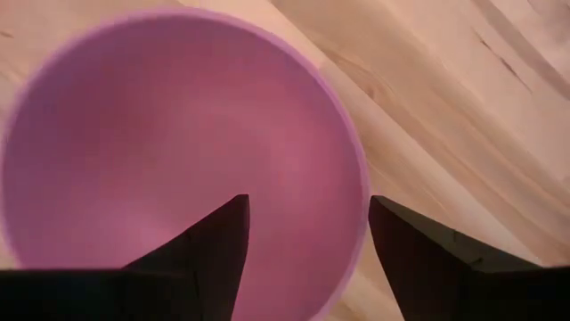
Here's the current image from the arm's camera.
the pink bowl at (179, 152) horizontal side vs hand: left
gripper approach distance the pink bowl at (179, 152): 7.7 cm
